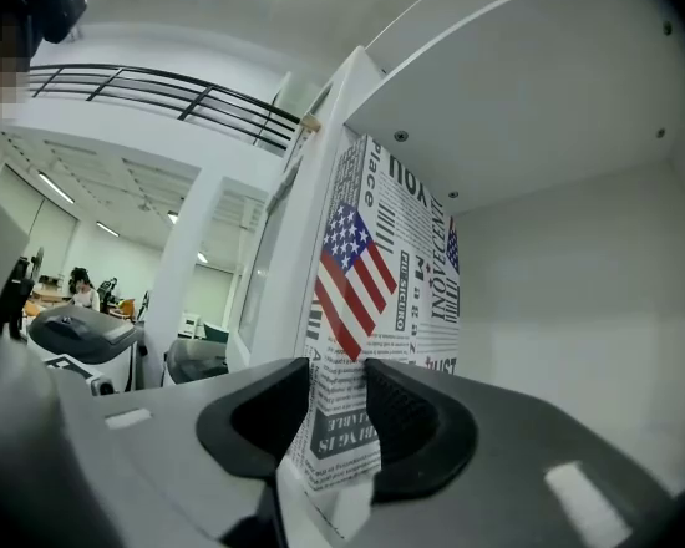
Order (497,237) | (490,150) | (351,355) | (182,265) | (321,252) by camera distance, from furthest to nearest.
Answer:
1. (182,265)
2. (497,237)
3. (490,150)
4. (321,252)
5. (351,355)

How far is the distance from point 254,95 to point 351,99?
3.222m

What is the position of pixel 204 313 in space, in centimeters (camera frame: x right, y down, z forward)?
(-462.4, 137.7, 547.3)

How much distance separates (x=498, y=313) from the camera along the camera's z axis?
22.0 centimetres

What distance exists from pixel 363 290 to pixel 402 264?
0.153ft

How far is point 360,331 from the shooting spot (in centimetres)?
12.1

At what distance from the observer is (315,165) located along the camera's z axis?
16.3 cm

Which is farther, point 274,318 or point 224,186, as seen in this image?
point 224,186

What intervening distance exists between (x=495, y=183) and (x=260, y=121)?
2886mm

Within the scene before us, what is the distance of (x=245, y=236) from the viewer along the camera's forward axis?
9.844ft

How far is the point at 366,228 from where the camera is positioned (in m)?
0.132

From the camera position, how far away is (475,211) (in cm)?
27.5

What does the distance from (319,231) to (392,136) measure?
0.153 m

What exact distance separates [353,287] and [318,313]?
0.096ft

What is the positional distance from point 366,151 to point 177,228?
5.901 feet

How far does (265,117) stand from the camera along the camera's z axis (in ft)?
6.355

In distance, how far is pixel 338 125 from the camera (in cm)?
17.1

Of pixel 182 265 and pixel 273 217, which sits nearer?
pixel 273 217

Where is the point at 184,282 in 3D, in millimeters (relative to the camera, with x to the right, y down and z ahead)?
(-1288, 82, 1274)

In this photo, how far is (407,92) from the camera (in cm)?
13.4

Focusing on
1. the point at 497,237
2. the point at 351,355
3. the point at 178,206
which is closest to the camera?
the point at 351,355

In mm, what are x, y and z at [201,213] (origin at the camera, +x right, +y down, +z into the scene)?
(-1218, -508, 1342)

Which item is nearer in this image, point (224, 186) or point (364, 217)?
point (364, 217)
